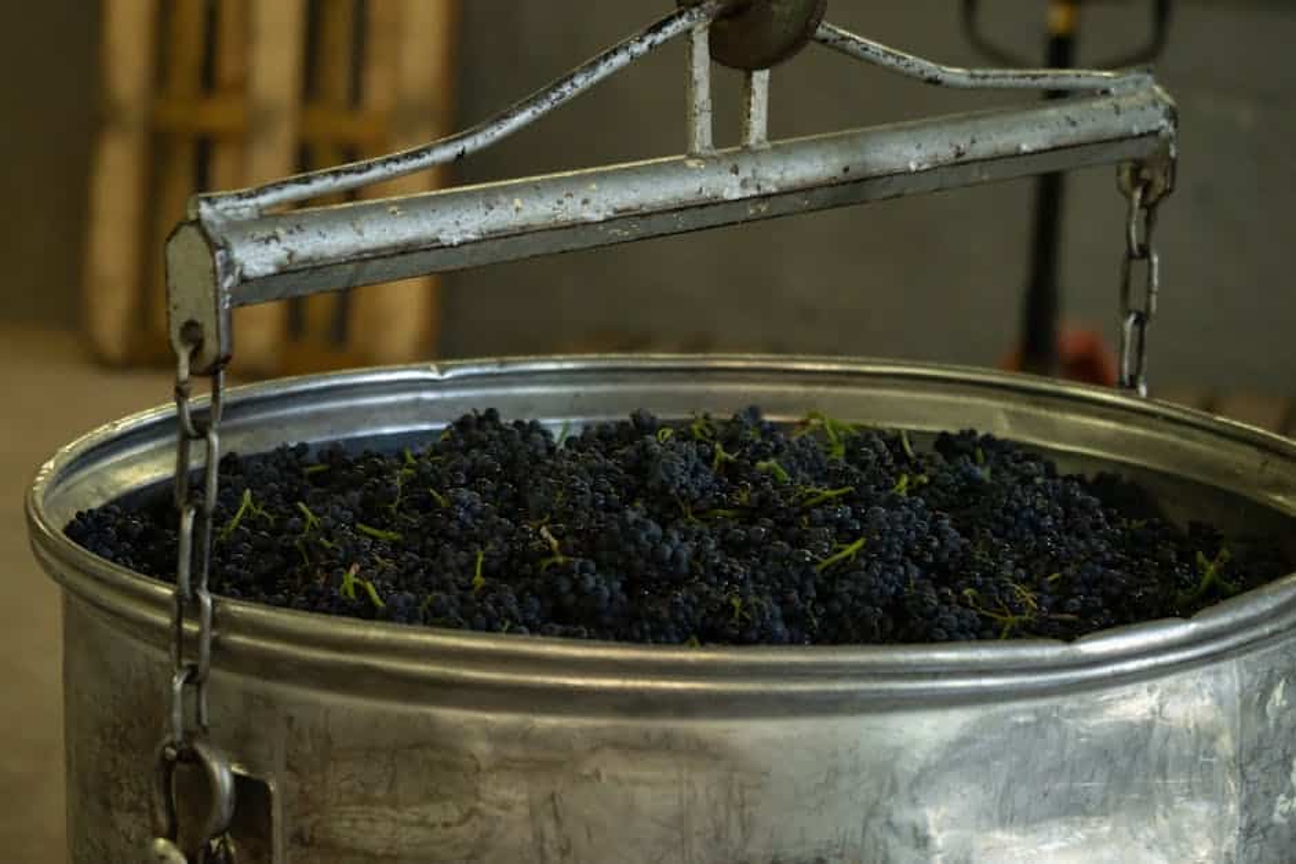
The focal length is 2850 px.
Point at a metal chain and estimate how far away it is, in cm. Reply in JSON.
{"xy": [1151, 283], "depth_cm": 296.4}
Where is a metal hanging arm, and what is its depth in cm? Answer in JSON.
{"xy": [978, 75], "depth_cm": 270.7}
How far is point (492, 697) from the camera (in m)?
2.208
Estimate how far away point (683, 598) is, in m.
2.419
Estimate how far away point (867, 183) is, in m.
2.608
